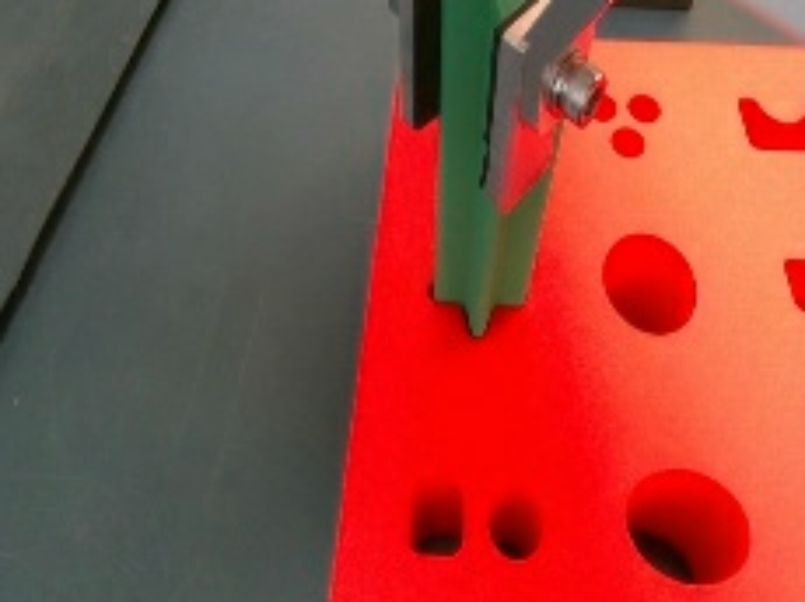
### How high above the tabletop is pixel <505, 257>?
Its height is 7.0 centimetres.

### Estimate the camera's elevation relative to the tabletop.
The camera is at 22.1 centimetres.

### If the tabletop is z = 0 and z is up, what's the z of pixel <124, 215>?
It's 0.0 centimetres up.

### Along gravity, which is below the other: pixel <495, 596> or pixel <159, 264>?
It's pixel <159, 264>.

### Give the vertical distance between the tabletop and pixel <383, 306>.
It's 4.7 centimetres up.

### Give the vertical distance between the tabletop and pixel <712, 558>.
It's 2.2 centimetres up.

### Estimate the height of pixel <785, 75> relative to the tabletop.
Its height is 4.8 centimetres.

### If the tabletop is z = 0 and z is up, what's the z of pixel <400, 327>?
Its height is 4.7 centimetres.

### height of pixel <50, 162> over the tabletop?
Its height is 1.5 centimetres.

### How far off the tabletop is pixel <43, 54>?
Its height is 3.5 centimetres.

